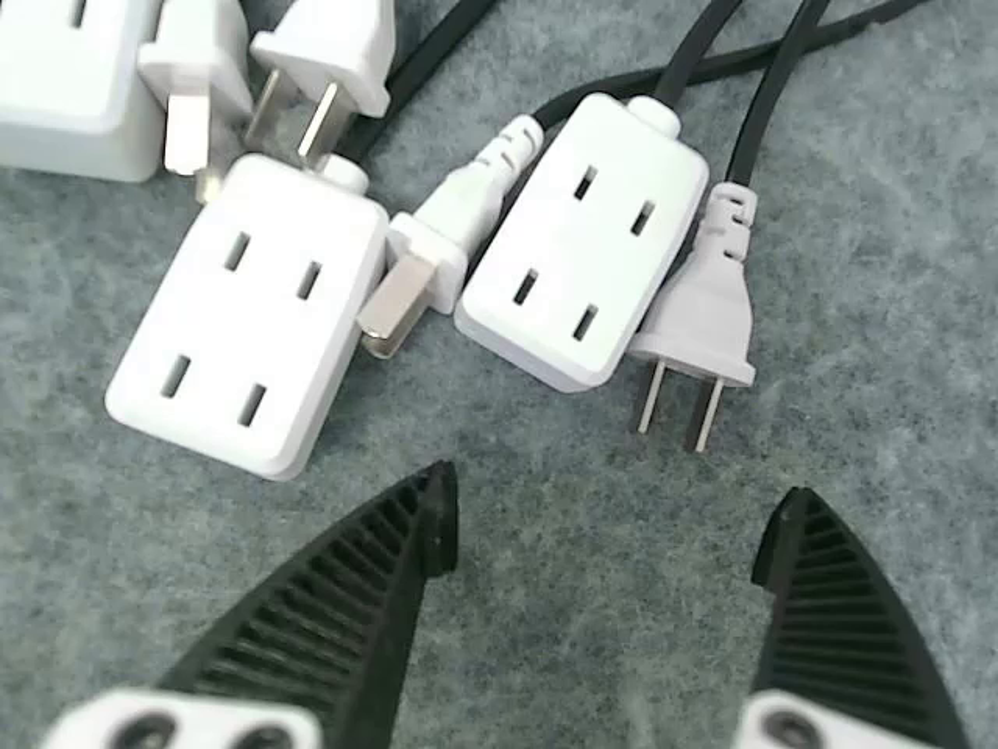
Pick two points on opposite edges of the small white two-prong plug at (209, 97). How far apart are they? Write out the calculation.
True size ≈ 1.4 cm
Endpoints: (161, 101), (250, 95)
Size in the image = √((250 - 161)² + (101 - 95)²) = 89 px
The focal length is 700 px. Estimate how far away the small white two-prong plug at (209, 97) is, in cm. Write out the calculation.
Depth = focal length × true size / size in the image = 700 × 1.4 / 89 = 11.0 cm
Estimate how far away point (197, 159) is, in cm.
11.3
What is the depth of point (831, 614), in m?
0.100
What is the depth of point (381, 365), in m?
0.131
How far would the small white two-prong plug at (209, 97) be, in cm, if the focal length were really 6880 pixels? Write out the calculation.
Depth = focal length × true size / size in the image = 6880 × 1.4 / 89 = 108.2 cm
